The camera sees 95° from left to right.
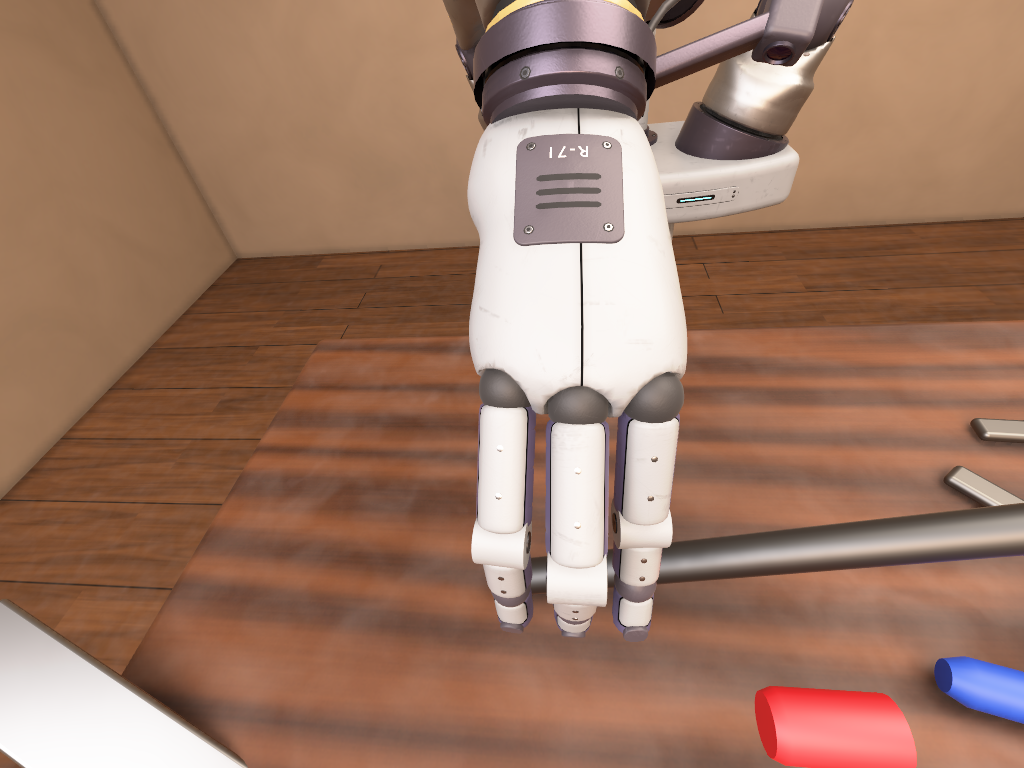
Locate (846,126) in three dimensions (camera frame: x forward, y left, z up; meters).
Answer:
(1.833, -1.301, 1.001)

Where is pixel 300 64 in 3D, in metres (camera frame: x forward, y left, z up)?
(1.840, 0.826, 1.247)

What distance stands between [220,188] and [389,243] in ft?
2.64

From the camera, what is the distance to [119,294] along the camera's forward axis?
1834 millimetres

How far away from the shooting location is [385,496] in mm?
378

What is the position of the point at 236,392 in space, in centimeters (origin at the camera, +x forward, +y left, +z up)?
(169.9, 99.3, -3.1)

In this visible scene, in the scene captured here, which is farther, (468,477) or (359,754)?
(468,477)

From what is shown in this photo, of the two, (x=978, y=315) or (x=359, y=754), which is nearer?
(x=359, y=754)

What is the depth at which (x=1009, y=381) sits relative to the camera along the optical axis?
0.40 m

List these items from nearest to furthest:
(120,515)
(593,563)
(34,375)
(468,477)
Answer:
(593,563)
(468,477)
(120,515)
(34,375)

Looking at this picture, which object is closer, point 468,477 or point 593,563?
point 593,563

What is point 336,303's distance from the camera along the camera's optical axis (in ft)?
6.78

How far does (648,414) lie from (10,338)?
2099mm

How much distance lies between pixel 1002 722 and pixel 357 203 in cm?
243.1

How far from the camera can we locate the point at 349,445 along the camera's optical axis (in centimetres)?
42.1

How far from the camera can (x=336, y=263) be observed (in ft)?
7.65

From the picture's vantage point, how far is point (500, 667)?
28.2 cm

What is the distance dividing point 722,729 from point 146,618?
137.6 cm

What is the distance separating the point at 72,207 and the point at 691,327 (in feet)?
7.36

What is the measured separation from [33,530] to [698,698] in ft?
6.06

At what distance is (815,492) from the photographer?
0.34 metres

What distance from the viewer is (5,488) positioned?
1458 millimetres

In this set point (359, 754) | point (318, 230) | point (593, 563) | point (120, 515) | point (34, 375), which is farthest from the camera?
point (318, 230)
